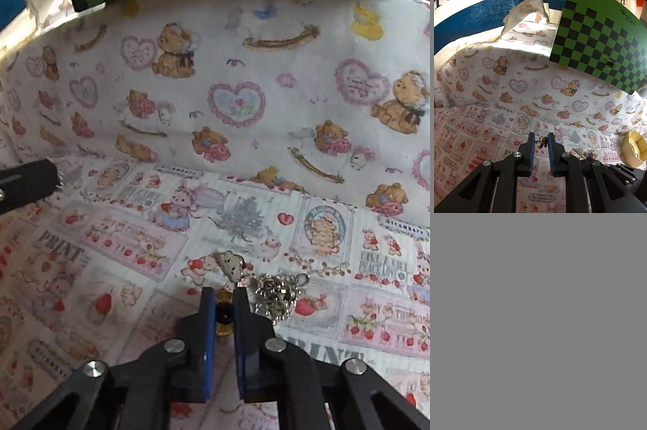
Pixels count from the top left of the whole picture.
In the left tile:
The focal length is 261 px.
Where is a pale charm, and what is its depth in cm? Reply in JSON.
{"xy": [231, 265], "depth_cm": 14.8}
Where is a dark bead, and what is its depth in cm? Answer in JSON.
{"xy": [224, 315], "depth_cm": 11.4}
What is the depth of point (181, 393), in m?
0.065
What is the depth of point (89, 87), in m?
0.167
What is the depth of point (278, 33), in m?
0.101
